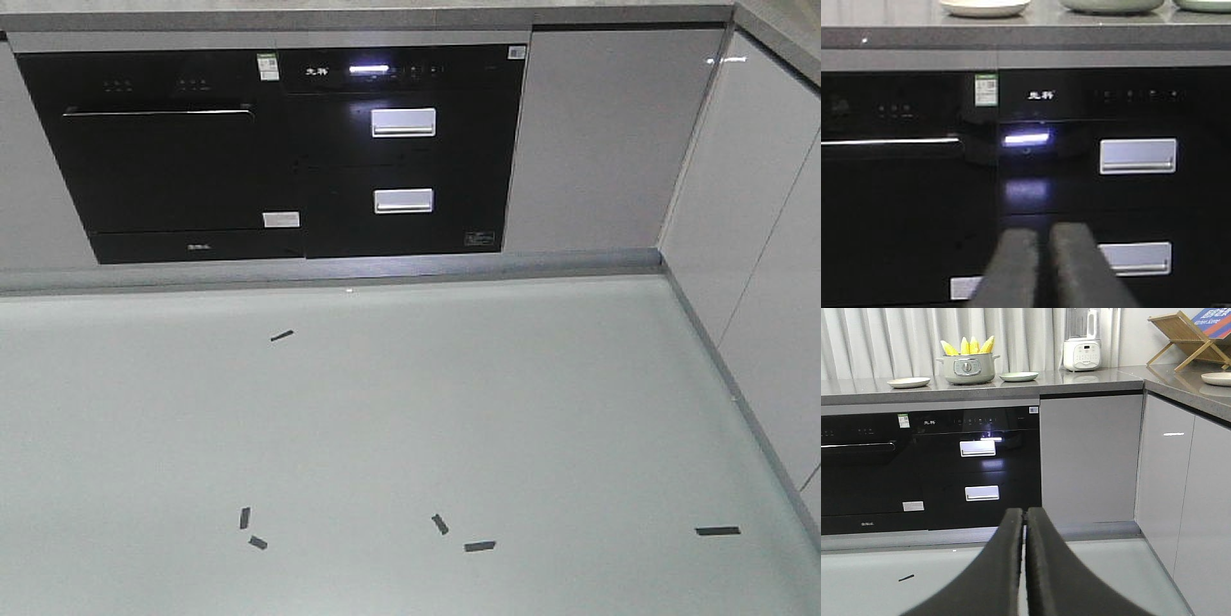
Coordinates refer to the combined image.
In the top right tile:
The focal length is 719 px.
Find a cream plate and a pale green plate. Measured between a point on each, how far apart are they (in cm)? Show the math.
Cream plate: at (983, 3), depth ≈ 157.6 cm
Pale green plate: at (1217, 1), depth ≈ 164.8 cm
Difference in the image plane ≈ 52.9 cm
Depth difference = 164.8 − 157.6 = 7.2 cm
Total distance = √(difference in the image plane² + depth difference²) = √(52.9² + 7.2²) = 53.4 cm
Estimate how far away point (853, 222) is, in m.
1.447
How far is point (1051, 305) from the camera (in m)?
0.107
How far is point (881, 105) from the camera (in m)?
1.400
